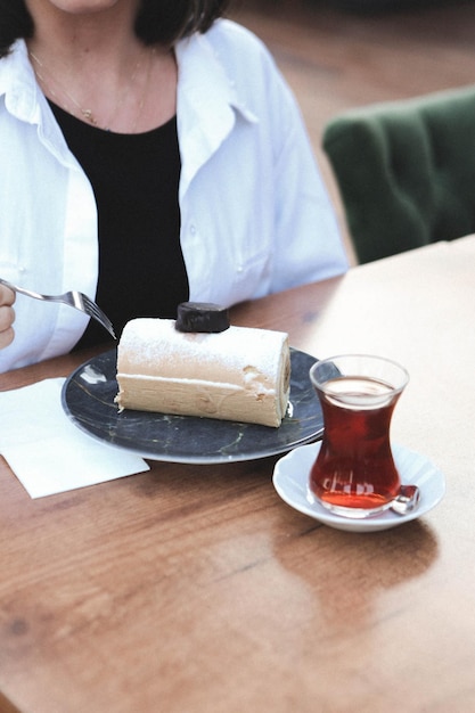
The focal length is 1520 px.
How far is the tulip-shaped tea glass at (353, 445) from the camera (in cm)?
97.4
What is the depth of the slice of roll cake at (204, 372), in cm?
106.9
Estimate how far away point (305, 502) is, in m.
1.00
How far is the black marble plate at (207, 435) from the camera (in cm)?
106.5
